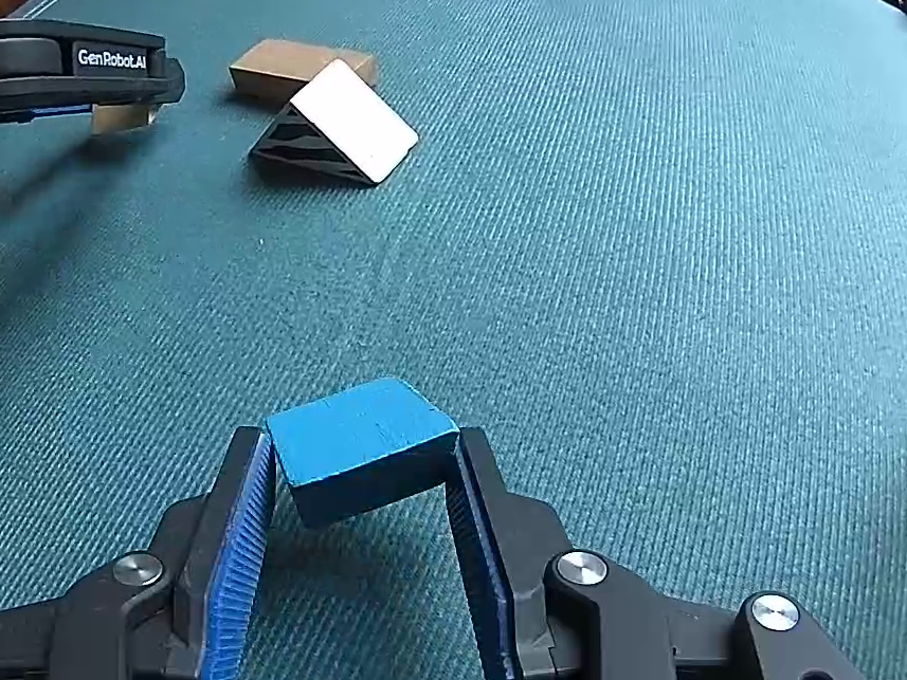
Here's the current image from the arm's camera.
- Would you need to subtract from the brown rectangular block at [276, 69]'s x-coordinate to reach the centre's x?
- No
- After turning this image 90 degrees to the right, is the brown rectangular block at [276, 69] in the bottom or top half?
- Top
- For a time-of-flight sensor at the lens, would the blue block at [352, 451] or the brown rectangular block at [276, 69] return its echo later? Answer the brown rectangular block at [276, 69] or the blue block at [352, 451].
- The brown rectangular block
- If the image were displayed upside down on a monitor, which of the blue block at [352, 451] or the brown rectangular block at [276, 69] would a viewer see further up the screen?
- The blue block
